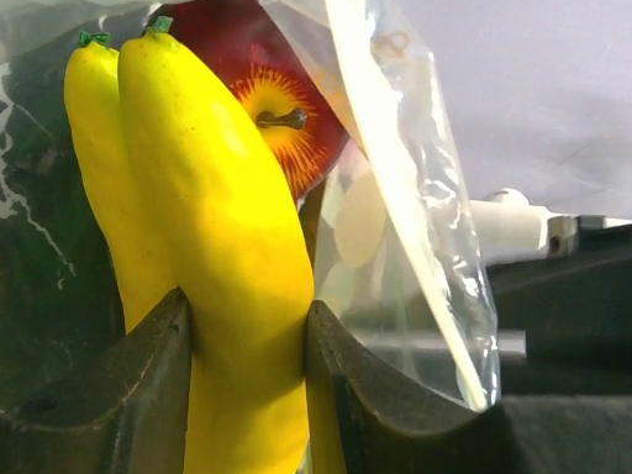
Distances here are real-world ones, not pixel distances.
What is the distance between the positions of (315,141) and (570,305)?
0.081 m

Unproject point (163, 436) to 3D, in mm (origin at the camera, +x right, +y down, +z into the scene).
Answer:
(-27, 35, 91)

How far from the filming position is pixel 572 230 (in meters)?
0.194

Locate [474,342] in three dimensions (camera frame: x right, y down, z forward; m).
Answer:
(0.043, 0.029, 0.151)

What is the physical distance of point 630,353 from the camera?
5.61 inches

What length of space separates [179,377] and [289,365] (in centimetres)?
3.1

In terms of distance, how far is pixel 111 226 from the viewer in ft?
0.398

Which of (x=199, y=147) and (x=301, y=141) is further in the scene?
(x=301, y=141)

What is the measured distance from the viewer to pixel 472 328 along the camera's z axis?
0.152m

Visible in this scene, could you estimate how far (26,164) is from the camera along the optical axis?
18.9 cm

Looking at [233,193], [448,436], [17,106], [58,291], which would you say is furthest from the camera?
[58,291]

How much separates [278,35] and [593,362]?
0.119m

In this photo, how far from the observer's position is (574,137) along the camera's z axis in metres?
0.608

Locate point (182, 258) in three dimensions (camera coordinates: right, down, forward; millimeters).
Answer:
(-30, 5, 115)

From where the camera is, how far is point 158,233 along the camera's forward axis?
0.382ft

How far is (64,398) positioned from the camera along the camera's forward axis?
75 millimetres

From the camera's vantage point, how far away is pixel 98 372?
0.087m

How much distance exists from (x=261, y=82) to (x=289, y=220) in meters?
0.046

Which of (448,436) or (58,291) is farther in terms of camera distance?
(58,291)

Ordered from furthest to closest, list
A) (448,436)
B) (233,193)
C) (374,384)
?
(233,193) > (374,384) > (448,436)

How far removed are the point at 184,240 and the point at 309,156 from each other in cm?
5.1

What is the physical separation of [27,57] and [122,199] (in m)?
0.110

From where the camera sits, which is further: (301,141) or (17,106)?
(17,106)
